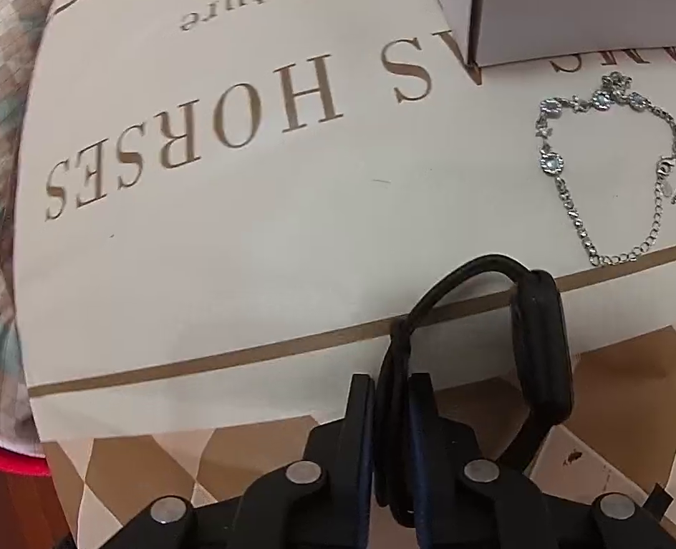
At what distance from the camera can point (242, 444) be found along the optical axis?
0.136m

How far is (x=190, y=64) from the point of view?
16.6 centimetres

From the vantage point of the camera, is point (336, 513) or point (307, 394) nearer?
point (336, 513)

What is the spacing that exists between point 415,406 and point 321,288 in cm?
5.1

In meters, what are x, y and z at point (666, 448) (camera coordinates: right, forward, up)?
(0.106, 0.106, -0.058)

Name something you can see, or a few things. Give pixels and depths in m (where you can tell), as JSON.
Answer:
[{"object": "crystal bracelet", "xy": [606, 165]}, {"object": "black wristwatch", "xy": [542, 351], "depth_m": 0.101}]

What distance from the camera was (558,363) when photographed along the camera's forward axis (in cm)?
10.0

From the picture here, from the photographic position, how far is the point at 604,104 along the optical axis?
12.8 centimetres

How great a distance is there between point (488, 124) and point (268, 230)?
3.24 inches

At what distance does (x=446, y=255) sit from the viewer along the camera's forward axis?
0.132 metres

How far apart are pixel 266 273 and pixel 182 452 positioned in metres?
0.071

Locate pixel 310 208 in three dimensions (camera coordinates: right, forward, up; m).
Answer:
(-0.009, 0.144, 0.022)

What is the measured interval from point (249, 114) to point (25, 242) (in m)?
0.128

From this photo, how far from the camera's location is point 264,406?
0.137 meters

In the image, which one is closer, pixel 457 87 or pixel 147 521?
pixel 147 521

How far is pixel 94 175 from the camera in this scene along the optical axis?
168 millimetres

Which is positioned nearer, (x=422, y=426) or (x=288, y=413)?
(x=422, y=426)

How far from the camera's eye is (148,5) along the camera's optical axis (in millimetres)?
182
